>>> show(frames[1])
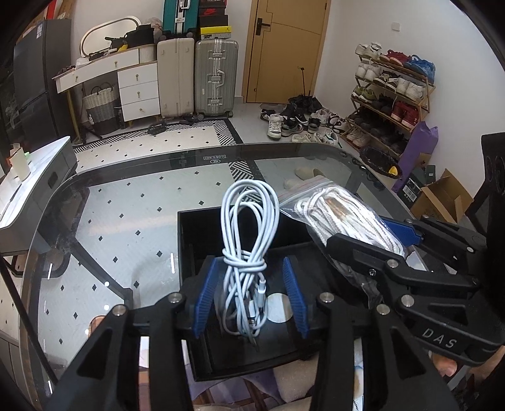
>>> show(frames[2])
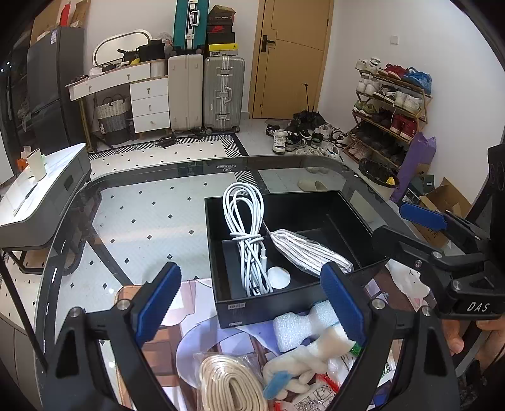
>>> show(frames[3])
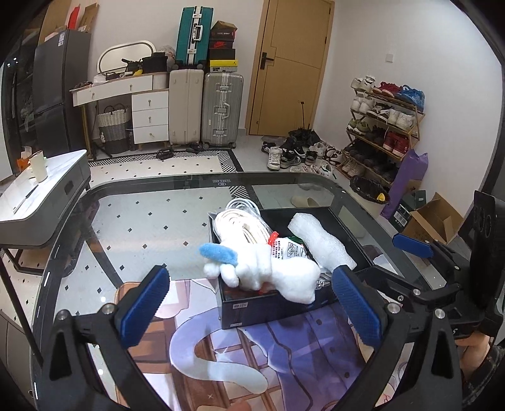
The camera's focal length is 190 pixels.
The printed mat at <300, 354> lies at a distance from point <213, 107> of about 5.7 ft.
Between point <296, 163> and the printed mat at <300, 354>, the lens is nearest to the printed mat at <300, 354>.
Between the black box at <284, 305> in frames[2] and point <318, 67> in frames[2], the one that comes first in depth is the black box at <284, 305> in frames[2].
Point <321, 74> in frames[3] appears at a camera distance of 6.2 ft.
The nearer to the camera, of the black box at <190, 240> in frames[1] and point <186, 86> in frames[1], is the black box at <190, 240> in frames[1].
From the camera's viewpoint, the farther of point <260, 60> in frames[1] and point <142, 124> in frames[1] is point <260, 60> in frames[1].
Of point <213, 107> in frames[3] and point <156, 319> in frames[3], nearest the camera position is point <156, 319> in frames[3].
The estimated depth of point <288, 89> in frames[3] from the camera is 6.5 ft.
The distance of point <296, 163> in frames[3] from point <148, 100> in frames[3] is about 4.7 ft.
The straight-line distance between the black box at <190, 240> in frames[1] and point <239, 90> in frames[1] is 7.1 ft.
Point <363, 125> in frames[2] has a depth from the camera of 4.8 ft.
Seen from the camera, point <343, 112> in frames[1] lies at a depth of 5.6 ft.
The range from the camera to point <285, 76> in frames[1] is 6.0 ft.
